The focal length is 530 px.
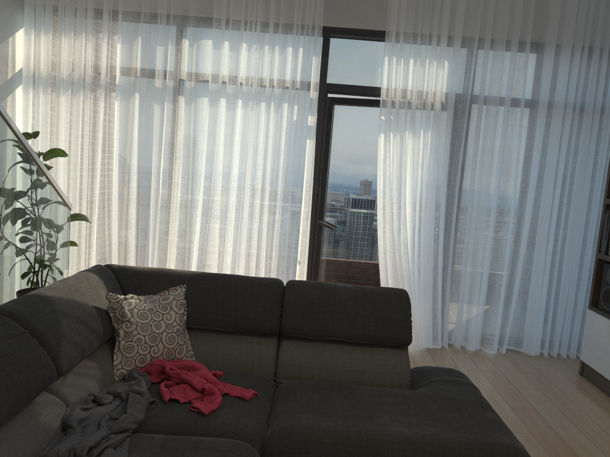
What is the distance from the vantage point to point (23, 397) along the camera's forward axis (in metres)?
1.63

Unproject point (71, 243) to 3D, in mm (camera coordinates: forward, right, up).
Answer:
(4135, -1830, -114)

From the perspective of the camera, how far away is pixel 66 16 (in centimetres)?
404

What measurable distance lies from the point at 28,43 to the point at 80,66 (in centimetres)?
43

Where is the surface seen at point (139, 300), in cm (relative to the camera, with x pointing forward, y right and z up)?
(244, -76, -33)

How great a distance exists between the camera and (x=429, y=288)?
4.13m

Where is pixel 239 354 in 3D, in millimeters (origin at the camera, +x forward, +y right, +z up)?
(2529, -312, -603)

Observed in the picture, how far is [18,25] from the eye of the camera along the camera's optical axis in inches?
162

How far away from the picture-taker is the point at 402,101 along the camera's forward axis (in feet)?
13.2

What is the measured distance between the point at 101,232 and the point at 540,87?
142 inches

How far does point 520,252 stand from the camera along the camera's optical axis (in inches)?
163

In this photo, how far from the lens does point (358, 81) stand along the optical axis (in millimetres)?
4344

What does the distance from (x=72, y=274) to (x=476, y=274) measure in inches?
127

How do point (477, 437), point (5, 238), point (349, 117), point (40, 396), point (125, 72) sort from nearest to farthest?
point (40, 396)
point (477, 437)
point (5, 238)
point (125, 72)
point (349, 117)

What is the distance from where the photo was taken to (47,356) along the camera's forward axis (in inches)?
71.6

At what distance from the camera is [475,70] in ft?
13.4

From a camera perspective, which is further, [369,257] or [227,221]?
[369,257]

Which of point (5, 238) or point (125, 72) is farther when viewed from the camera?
point (125, 72)

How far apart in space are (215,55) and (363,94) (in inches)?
47.7

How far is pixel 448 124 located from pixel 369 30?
100 centimetres

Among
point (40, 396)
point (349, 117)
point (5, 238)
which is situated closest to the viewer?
point (40, 396)

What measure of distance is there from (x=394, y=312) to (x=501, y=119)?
86.4 inches

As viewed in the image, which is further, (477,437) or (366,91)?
(366,91)
